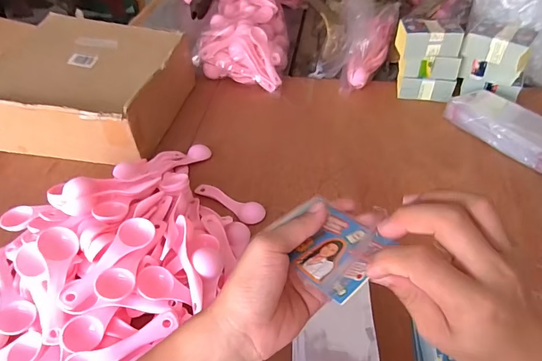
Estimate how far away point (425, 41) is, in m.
0.63
